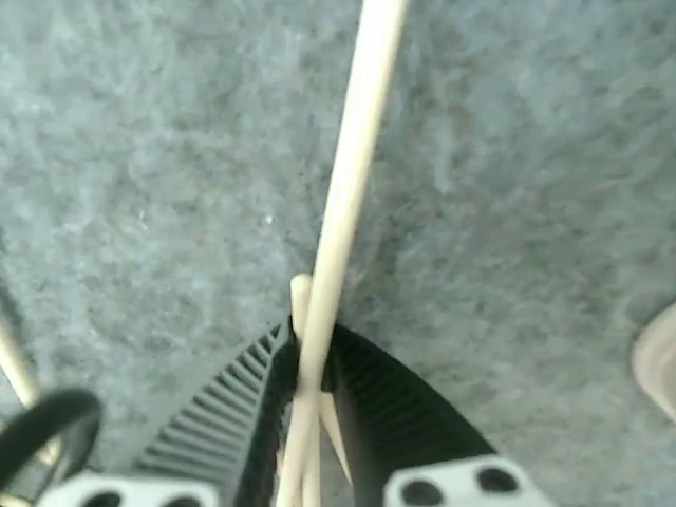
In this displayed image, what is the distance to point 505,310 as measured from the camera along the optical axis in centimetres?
11.5

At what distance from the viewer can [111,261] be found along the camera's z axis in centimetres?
12.6

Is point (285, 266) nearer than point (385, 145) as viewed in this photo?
No

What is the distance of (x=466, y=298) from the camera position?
0.115 m

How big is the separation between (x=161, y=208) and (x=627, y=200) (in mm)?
103

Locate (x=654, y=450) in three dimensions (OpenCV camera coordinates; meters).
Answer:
(0.089, 0.054, 0.132)

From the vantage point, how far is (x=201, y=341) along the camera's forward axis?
0.137 metres

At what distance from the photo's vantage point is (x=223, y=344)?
137 millimetres

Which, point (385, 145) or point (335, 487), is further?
point (335, 487)

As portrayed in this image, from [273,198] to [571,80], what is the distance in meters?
0.064

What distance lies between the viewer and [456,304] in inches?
4.60

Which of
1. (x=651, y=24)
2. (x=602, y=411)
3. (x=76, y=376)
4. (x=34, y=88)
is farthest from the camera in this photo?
(x=76, y=376)

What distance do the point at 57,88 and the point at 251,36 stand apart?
0.149 feet

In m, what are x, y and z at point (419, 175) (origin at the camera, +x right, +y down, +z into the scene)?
(0.018, -0.017, 0.101)

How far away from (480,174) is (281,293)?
57mm

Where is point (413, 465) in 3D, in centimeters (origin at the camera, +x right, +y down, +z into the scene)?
(1.3, 3.5, 7.9)

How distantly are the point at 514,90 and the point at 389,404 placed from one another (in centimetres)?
6.5

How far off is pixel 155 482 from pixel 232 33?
0.080 meters

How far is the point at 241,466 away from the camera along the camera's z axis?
0.081 m

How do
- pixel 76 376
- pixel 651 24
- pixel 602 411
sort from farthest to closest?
pixel 76 376, pixel 602 411, pixel 651 24

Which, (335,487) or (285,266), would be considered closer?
(285,266)

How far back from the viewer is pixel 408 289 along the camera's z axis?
11.7 centimetres

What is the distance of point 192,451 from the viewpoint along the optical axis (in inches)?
3.31
